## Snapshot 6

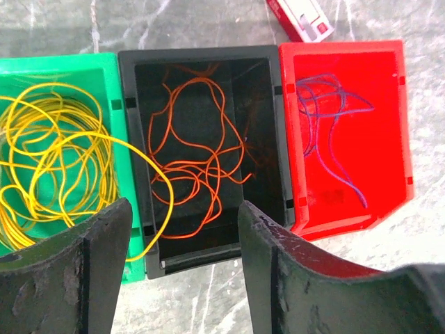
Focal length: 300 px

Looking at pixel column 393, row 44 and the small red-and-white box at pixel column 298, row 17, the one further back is the small red-and-white box at pixel column 298, row 17.
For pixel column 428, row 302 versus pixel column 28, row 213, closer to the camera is pixel column 428, row 302.
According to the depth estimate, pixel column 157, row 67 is 21.2 cm from the camera.
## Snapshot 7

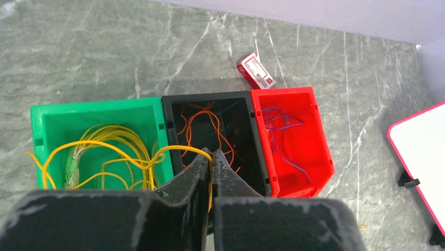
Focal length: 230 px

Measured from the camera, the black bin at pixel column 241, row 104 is 31.5 cm away.
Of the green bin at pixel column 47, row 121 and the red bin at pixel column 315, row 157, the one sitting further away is the red bin.
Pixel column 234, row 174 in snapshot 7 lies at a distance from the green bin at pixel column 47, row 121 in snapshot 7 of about 20.6 cm.
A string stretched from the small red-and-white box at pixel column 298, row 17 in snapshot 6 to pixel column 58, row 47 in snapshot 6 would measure 23.2 cm.
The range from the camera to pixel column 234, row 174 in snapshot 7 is 9.9 cm.
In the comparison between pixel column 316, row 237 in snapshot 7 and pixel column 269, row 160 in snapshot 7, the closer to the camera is pixel column 316, row 237 in snapshot 7.
